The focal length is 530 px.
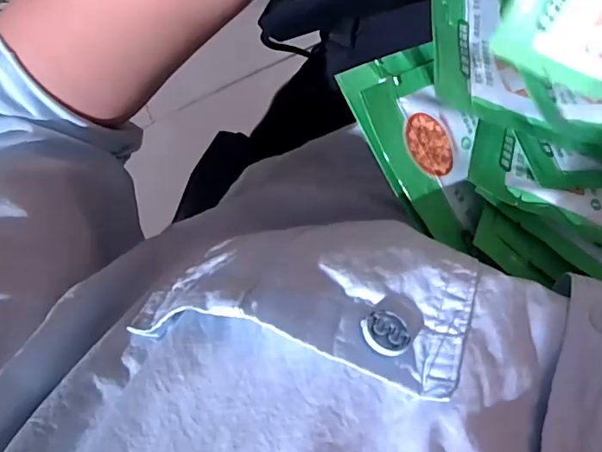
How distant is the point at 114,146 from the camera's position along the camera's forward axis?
0.242 m

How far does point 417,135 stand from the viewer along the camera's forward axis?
0.665ft

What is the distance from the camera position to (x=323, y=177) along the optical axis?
11.23 inches

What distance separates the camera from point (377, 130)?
0.194 meters

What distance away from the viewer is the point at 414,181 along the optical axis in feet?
0.649

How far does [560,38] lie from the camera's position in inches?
7.00

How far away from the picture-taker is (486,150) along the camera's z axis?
202 millimetres

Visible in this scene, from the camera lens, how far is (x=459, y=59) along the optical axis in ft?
0.657

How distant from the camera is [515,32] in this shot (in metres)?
0.182
